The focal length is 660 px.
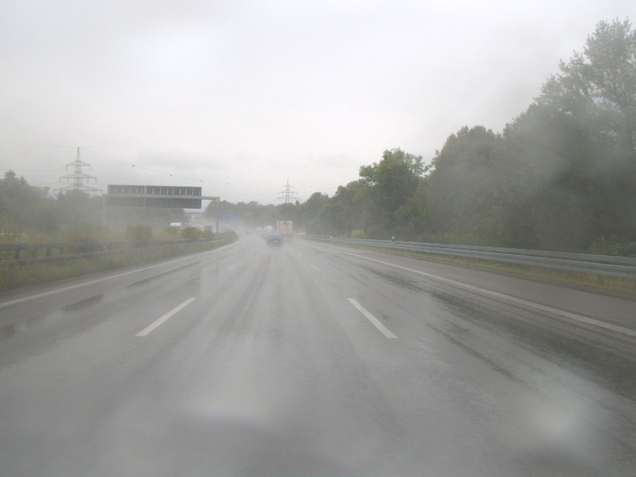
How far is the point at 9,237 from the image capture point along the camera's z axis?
1805 cm

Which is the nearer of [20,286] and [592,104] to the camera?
[20,286]

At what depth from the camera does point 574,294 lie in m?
17.8

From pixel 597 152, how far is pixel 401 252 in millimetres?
15443

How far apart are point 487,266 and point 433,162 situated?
174ft

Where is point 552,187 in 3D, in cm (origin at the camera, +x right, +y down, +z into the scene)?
(1314, -271, 3765)

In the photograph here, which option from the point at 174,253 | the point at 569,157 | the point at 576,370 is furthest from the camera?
the point at 174,253

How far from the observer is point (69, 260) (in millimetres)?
22657

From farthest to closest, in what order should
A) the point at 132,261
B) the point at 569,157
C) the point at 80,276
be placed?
the point at 569,157 > the point at 132,261 > the point at 80,276

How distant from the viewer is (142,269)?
28272mm

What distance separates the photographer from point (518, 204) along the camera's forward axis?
37856 mm

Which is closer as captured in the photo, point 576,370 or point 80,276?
point 576,370

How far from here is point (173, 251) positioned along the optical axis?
1700 inches

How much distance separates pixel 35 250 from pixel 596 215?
28.5m

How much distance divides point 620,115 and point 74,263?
1217 inches

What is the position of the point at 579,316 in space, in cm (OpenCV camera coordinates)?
(496, 141, 1271)

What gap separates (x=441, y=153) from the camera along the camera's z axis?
78653 mm

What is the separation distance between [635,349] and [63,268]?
57.8 feet

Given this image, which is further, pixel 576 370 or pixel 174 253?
pixel 174 253

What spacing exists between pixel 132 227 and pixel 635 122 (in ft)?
97.4

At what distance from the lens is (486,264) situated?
30240 mm

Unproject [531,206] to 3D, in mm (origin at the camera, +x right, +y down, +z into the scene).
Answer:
(12122, -1738, 37937)

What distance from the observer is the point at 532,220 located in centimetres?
3769
